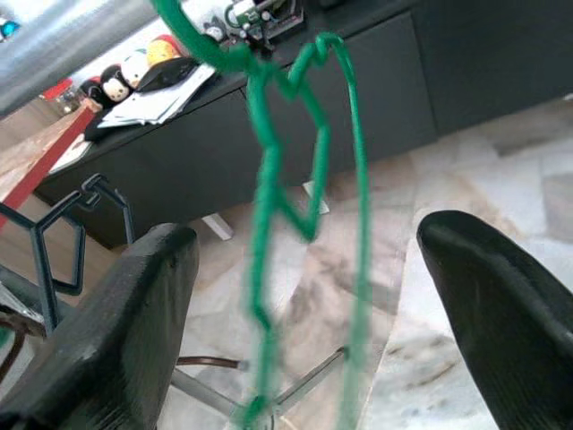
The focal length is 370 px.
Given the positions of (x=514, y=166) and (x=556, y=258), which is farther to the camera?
(x=514, y=166)

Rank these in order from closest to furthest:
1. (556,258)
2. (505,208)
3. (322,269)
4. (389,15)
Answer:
(389,15) < (556,258) < (505,208) < (322,269)

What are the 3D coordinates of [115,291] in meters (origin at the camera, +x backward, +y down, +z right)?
(-0.066, 0.013, -0.031)

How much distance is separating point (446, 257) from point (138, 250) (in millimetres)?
70

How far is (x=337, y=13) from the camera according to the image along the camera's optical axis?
79.1cm

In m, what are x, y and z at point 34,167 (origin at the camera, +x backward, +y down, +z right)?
(-0.529, -0.072, -0.369)

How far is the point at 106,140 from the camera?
3.200 feet

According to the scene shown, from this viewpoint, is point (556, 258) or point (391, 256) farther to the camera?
point (391, 256)

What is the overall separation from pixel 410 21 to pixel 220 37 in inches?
23.55

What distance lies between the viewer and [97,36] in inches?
4.59

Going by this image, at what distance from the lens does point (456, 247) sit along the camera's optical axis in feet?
0.274

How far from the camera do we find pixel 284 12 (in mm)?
911

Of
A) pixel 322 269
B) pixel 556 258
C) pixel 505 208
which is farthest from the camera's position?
pixel 322 269

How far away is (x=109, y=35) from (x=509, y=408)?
0.479 ft

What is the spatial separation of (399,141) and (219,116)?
0.435m

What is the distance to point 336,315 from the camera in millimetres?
961

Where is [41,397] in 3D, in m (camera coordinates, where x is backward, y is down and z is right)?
(-0.055, 0.027, -0.037)

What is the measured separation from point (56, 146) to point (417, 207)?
2.912 ft

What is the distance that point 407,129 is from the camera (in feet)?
2.822

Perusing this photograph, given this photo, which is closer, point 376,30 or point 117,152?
point 376,30

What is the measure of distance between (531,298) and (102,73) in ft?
4.536

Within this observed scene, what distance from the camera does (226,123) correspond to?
0.882 meters

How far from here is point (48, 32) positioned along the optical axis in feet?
0.380
